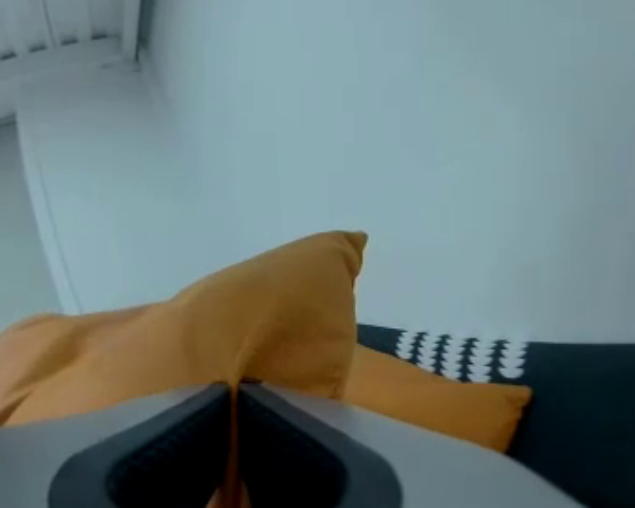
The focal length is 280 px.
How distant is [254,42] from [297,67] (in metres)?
0.246

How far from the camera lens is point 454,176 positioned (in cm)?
54.1

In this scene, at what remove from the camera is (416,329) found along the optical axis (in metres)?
0.739

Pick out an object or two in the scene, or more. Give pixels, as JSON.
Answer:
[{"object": "orange pillow", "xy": [203, 318]}]

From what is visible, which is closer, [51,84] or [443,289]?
[443,289]

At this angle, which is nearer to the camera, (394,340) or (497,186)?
(497,186)

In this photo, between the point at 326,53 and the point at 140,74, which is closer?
the point at 326,53

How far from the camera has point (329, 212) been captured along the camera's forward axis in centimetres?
84.9

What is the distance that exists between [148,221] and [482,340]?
1.853 m

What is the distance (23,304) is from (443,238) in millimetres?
2293

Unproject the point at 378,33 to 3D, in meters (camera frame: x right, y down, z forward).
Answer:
(0.154, -0.456, 0.518)

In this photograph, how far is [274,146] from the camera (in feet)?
3.063

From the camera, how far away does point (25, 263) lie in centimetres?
126.4

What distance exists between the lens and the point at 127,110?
1609 mm

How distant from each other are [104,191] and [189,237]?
669 millimetres

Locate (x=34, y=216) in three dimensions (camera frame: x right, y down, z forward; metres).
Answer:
(-1.754, -0.224, 1.219)

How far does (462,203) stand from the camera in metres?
0.549

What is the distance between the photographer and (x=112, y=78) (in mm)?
1551
